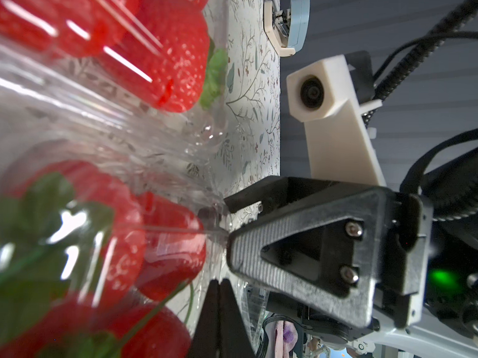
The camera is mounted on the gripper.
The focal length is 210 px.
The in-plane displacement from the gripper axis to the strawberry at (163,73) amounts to 2 centimeters left and 8 centimeters up.
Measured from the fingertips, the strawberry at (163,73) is 9 centimeters away.
